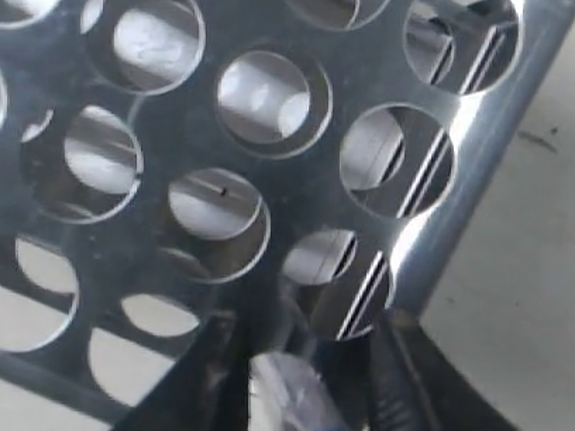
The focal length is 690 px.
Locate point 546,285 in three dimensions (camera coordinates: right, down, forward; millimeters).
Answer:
(83, 22, 223)

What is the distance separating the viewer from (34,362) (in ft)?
0.435

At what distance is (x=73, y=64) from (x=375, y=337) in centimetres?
7.1

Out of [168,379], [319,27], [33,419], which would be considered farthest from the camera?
[33,419]

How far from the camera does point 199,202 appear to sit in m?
0.202

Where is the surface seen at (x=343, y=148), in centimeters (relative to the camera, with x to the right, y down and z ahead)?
(1.0, -1.3, 12.9)

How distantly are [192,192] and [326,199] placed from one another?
8.0 centimetres

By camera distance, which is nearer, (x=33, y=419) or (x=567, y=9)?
(x=567, y=9)

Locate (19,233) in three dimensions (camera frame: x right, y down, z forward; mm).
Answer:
(-48, 3, 128)

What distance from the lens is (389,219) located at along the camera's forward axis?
13.0cm

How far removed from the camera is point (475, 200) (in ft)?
0.425

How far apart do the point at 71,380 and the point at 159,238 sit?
0.031 metres

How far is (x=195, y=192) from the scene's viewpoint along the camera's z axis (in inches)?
7.92

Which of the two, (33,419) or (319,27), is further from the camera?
(33,419)

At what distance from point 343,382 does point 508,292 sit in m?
0.107

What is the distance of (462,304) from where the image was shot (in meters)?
0.223

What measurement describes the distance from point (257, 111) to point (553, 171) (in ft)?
0.313

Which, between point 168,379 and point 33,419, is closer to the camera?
point 168,379

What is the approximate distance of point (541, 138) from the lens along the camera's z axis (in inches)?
8.45

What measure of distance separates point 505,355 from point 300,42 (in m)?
0.145

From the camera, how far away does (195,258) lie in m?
0.135

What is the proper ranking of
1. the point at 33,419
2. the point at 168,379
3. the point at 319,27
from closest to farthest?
1. the point at 168,379
2. the point at 319,27
3. the point at 33,419

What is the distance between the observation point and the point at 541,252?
221 mm
